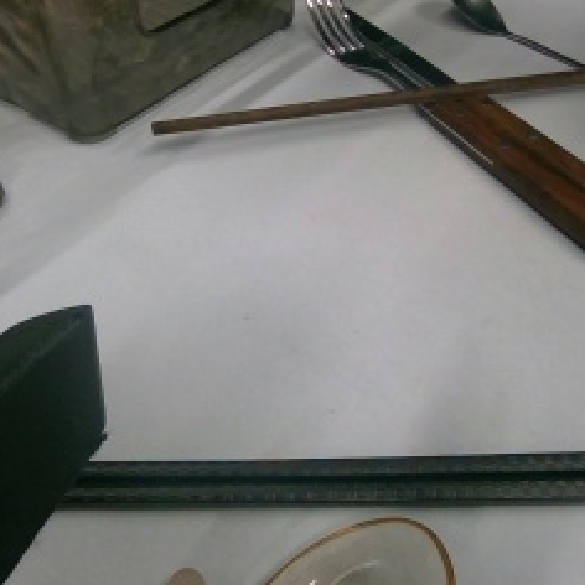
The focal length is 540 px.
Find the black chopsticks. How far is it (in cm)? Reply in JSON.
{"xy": [370, 479], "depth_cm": 13.5}
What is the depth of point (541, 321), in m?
0.18
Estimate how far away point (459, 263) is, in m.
0.19
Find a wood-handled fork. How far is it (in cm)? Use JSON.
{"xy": [479, 107], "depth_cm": 23.9}
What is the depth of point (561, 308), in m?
0.18
